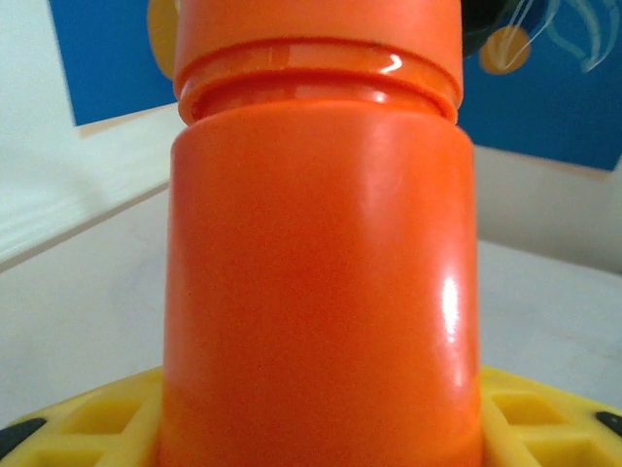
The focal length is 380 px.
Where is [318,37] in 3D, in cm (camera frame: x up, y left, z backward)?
(2.7, -0.1, -5.2)

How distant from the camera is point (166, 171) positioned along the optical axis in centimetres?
65.8

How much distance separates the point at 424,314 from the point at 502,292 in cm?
47.5

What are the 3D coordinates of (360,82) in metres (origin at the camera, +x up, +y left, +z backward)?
(0.022, -0.007, -0.054)

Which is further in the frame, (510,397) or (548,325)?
(548,325)

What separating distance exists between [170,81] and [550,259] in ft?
2.111

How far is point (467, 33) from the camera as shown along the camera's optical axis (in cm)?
17.5

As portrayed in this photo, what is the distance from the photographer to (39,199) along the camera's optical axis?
17.79 inches

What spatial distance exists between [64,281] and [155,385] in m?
0.413

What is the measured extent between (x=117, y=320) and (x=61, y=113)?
0.266 metres

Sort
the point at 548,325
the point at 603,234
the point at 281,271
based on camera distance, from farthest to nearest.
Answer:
1. the point at 603,234
2. the point at 548,325
3. the point at 281,271

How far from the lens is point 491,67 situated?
1.753 ft

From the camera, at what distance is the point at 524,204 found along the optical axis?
0.591 m

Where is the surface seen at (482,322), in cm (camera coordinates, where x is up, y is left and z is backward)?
(-9.8, -18.7, -41.6)

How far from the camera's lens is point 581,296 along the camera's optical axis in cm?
47.9

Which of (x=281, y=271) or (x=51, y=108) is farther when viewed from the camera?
(x=51, y=108)

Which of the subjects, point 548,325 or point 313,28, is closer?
point 313,28

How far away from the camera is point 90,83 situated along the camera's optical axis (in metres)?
0.477

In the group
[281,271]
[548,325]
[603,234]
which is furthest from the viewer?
[603,234]

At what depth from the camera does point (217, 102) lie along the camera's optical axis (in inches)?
2.36

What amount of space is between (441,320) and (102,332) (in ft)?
1.237

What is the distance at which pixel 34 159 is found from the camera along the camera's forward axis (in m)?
0.434

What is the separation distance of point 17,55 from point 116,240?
0.729ft
